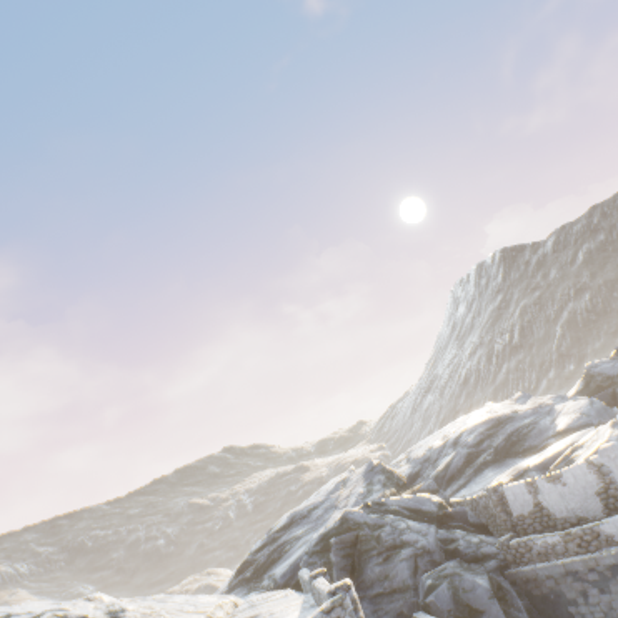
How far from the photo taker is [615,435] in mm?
24351

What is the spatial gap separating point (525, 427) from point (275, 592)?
62.0 ft

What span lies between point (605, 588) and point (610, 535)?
1.92 m

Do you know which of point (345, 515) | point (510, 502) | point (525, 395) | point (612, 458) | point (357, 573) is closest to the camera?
point (612, 458)

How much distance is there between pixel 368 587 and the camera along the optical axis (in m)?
24.1

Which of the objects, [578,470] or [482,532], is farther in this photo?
[482,532]

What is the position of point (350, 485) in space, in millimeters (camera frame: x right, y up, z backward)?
(2850, -10935, -33642)

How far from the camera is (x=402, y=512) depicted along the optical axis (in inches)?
1019

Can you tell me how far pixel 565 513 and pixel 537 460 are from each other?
792cm

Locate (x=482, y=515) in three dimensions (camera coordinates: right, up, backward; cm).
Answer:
(848, -991, -2532)

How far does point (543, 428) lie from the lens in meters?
33.8

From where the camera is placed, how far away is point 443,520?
25.4 meters

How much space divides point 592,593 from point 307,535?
16176mm

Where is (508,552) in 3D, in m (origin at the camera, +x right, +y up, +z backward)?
(8.62, -10.31, -22.30)

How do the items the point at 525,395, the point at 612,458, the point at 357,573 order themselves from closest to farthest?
the point at 612,458 → the point at 357,573 → the point at 525,395

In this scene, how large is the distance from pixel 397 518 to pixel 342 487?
936cm

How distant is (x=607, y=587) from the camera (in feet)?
61.3

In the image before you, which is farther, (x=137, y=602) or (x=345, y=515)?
(x=137, y=602)

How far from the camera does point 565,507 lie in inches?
826

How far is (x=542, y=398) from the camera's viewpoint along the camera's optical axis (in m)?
38.2

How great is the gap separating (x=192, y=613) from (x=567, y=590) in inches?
638

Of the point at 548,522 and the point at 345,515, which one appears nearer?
the point at 548,522

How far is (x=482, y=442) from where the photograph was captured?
34602 millimetres
